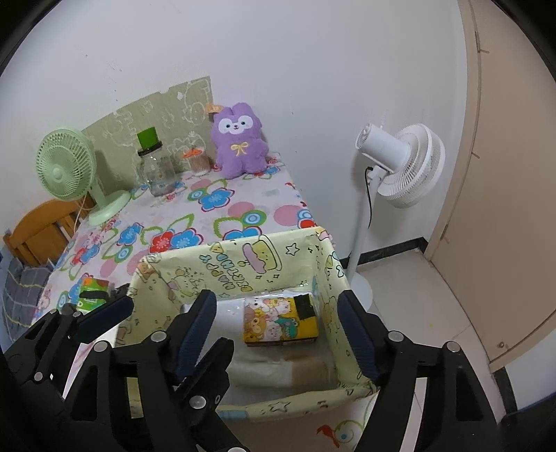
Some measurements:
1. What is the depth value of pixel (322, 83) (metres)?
0.519
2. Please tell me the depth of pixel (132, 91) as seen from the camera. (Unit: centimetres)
41.6
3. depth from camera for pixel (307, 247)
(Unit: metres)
0.212
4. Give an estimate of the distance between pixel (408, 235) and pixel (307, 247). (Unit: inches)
44.6
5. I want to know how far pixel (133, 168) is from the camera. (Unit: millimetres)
576
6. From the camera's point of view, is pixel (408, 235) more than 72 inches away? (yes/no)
no
